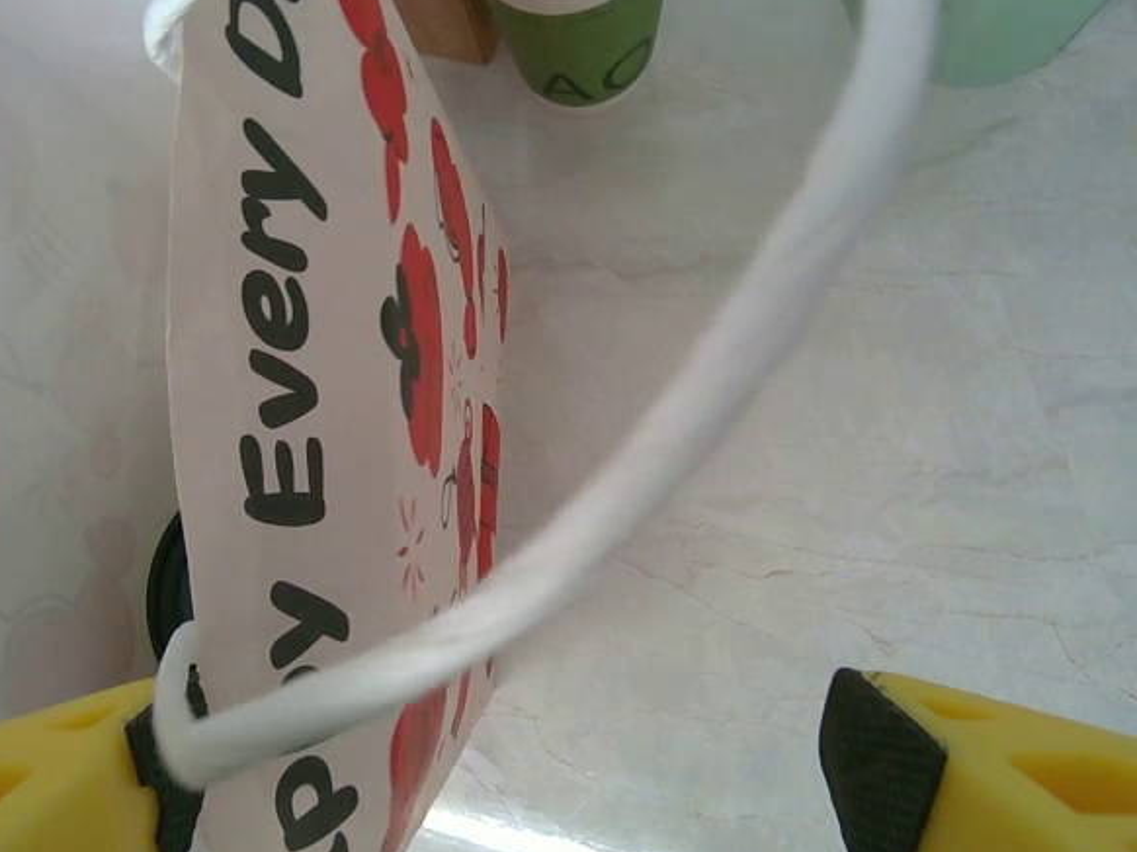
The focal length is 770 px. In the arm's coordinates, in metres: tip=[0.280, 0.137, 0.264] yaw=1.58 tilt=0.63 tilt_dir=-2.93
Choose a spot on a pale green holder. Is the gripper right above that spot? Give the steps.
Pale green holder: pixel (993, 0)
Spot straight below the gripper: (594, 590)
Error right in the image ~ 0.159 m
Error up in the image ~ 0.222 m
Image right, in the arm's axes = (cos(yaw), sin(yaw)) = (cos(1.58), sin(1.58)) = (-0.009, 1.000)
Image up, in the arm's axes = (-sin(yaw), cos(yaw)) = (-1.000, -0.009)
Move = error right * image right + error up * image up = 0.159 * (-0.009, 1.000) + 0.222 * (-1.000, -0.009) = (-0.223, 0.157) m
New position = tip + move = (0.280, 0.137) + (-0.223, 0.157) = (0.057, 0.294) m
Distance to move = sqrt((-0.223)**2 + 0.157**2) = 0.273 m
Lined up (within 0.02 m)? 0.273 >= 0.02, so no
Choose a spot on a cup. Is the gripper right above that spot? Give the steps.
Cup: pixel (579, 34)
Spot straight below the gripper: (594, 590)
Error right in the image ~ 0.003 m
Error up in the image ~ 0.213 m
Image right, in the arm's axes = (cos(yaw), sin(yaw)) = (cos(1.58), sin(1.58)) = (-0.009, 1.000)
Image up, in the arm's axes = (-sin(yaw), cos(yaw)) = (-1.000, -0.009)
Move = error right * image right + error up * image up = 0.003 * (-0.009, 1.000) + 0.213 * (-1.000, -0.009) = (-0.213, 0.001) m
New position = tip + move = (0.280, 0.137) + (-0.213, 0.001) = (0.067, 0.138) m
Distance to move = sqrt((-0.213)**2 + 0.001**2) = 0.213 m
Lined up (within 0.02 m)? 0.213 >= 0.02, so no
